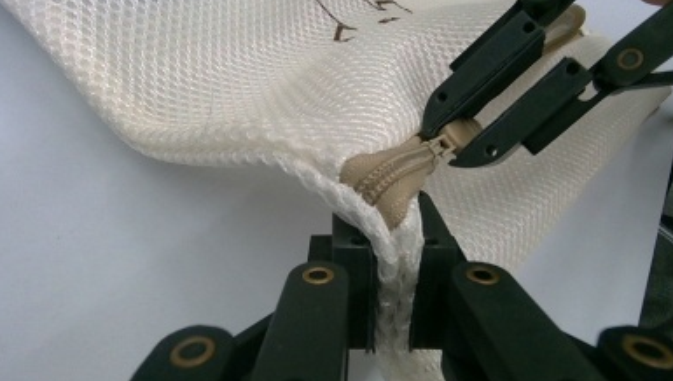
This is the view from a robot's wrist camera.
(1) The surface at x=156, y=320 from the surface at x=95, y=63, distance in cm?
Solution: 8.2 centimetres
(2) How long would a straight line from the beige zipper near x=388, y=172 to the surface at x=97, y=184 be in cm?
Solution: 9.8 centimetres
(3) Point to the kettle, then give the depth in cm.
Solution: The camera can't see the kettle from here.
